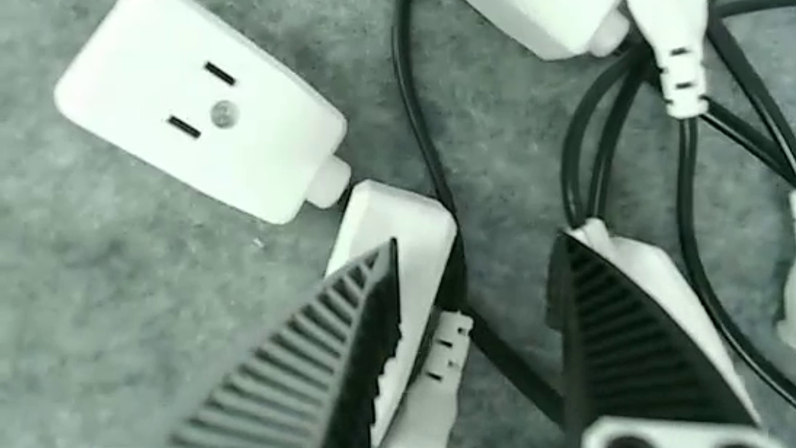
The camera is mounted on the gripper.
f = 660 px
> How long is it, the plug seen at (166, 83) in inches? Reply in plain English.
Probably 2.1 inches.
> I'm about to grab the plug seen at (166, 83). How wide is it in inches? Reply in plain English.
I'd say 1.1 inches.
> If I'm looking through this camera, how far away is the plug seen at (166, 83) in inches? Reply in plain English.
Approximately 4.8 inches.
